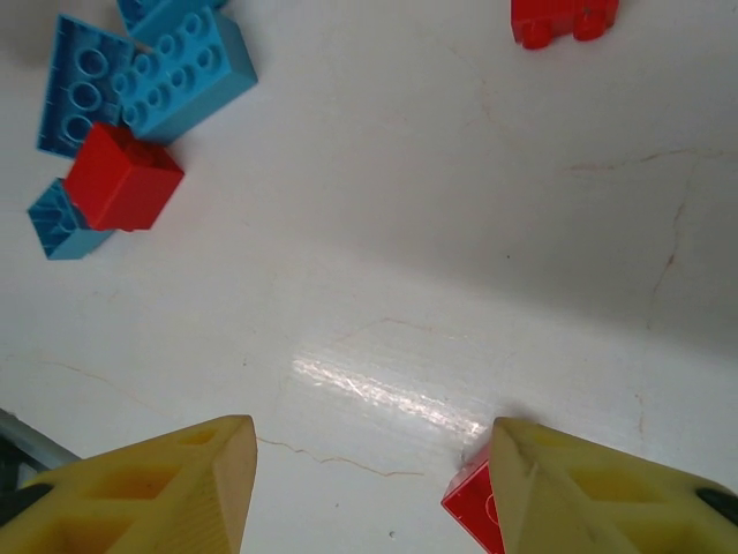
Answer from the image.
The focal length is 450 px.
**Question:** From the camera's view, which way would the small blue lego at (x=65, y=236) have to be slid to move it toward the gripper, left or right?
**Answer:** right

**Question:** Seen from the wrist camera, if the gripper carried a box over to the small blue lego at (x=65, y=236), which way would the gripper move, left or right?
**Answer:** left

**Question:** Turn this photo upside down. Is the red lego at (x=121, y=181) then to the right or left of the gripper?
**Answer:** right

